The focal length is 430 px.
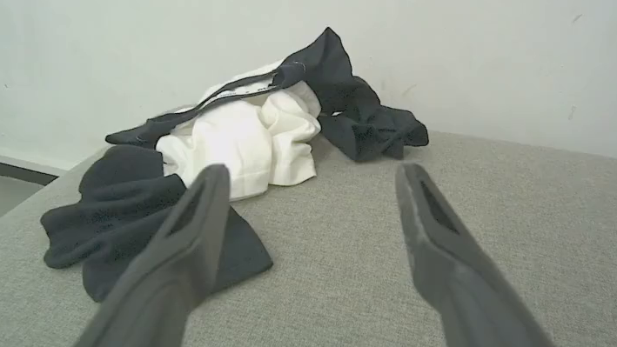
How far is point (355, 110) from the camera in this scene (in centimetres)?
44.9

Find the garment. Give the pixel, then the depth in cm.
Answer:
(244, 146), 37.3 cm

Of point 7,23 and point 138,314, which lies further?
point 7,23

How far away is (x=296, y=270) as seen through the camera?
0.303 meters

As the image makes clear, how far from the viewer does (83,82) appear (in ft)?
2.790

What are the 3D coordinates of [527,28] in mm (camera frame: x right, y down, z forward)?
(286, -188, 528)

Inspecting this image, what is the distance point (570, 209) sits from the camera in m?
0.352

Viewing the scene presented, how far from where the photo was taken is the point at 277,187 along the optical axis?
0.385 m

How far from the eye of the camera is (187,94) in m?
0.781

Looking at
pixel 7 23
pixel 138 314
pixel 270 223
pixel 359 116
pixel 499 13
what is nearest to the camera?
pixel 138 314

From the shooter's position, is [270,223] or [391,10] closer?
[270,223]

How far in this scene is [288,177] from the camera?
381 mm

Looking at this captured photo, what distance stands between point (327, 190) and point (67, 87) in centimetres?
73.4

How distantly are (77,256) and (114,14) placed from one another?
22.43 inches

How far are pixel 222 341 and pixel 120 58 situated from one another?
675 mm

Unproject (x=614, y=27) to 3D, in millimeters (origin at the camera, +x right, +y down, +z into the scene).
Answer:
(381, -179, 493)

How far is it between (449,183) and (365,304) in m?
0.158

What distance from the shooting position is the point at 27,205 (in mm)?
417
